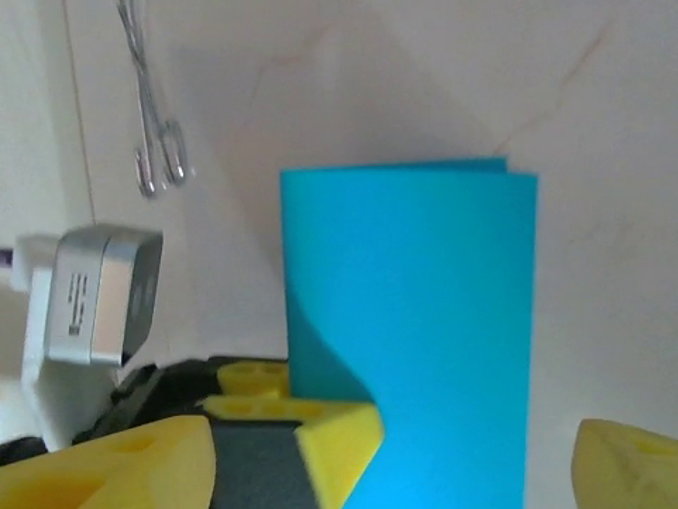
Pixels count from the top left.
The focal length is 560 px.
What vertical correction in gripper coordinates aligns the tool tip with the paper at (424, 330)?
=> down 4.4 cm
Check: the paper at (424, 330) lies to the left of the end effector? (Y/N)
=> N
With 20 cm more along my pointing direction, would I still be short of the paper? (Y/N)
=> N
